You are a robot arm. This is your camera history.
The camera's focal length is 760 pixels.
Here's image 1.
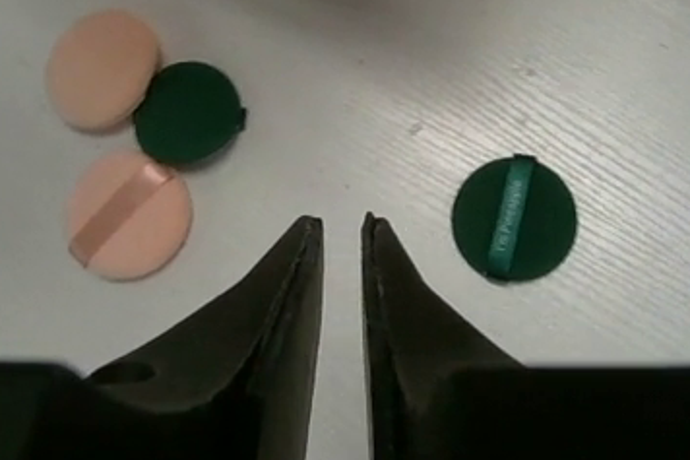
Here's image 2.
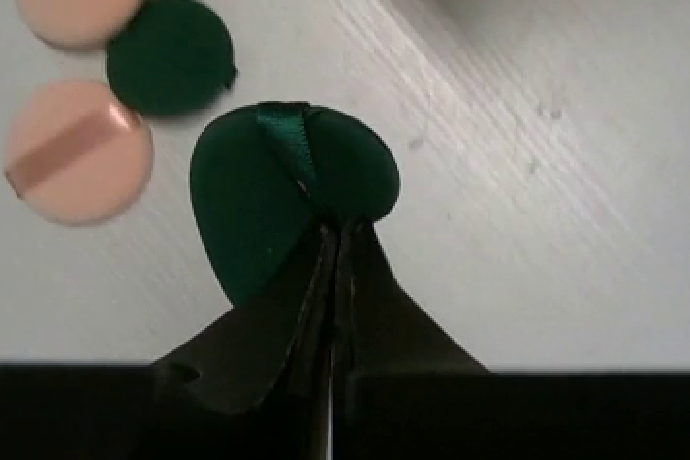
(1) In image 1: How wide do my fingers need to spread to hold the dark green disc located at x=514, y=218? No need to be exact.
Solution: around 0.05 m
